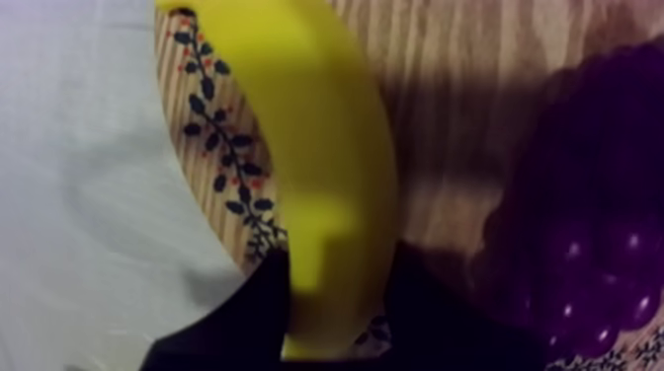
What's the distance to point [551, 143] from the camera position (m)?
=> It's about 0.10 m away.
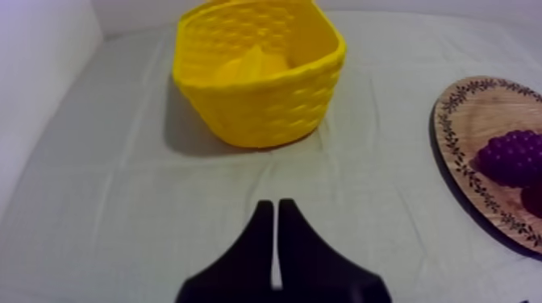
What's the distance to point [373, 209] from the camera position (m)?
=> It's about 0.32 m away.
